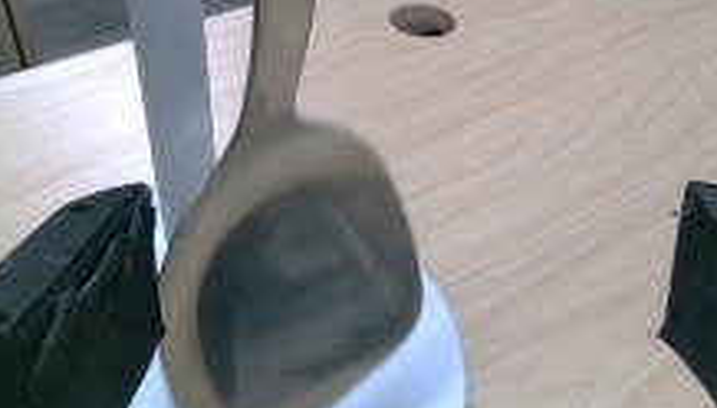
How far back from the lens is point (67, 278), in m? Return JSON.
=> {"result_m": 0.075}
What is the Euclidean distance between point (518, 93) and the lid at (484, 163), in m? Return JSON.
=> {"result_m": null}
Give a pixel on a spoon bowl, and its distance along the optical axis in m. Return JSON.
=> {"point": [297, 281], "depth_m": 0.193}
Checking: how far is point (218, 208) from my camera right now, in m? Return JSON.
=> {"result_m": 0.162}
